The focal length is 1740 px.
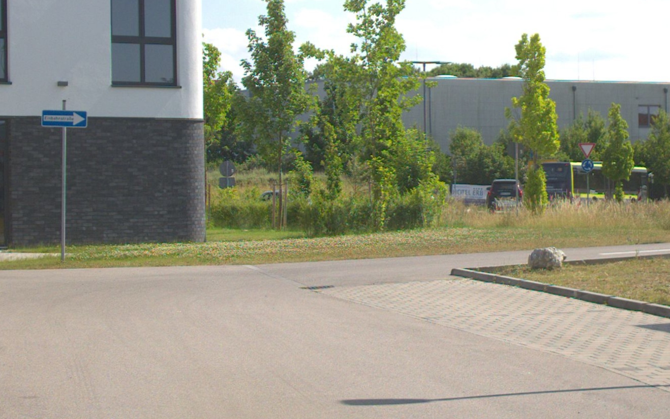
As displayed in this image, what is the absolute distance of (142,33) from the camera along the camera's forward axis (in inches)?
1563

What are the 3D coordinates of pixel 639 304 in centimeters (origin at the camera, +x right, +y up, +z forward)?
(360, -112, 2060)

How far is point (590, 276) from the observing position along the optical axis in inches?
1019

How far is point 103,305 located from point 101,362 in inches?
271

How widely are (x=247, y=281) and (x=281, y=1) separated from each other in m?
24.3

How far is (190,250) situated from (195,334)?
16207 mm

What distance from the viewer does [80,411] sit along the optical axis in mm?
11397

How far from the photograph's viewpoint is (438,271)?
2830cm

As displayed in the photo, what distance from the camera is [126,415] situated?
1127cm

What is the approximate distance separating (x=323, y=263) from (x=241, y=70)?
26.1 m

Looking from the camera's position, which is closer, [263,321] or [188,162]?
[263,321]

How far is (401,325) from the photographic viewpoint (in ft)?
61.4

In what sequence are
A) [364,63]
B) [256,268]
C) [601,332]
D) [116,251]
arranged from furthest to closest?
[364,63]
[116,251]
[256,268]
[601,332]

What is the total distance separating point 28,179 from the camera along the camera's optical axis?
125 ft

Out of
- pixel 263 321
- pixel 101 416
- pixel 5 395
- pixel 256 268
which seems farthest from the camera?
pixel 256 268

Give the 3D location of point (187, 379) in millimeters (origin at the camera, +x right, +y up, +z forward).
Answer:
(-1123, -1286, 13312)

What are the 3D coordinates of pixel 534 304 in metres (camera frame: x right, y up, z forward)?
(2.49, -1.18, 21.74)

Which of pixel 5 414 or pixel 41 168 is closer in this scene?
pixel 5 414

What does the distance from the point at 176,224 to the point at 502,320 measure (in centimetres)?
2108

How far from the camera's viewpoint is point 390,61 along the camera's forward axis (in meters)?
43.2

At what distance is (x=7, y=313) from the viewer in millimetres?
20031

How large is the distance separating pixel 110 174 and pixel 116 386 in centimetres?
2655

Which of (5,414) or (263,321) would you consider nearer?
(5,414)
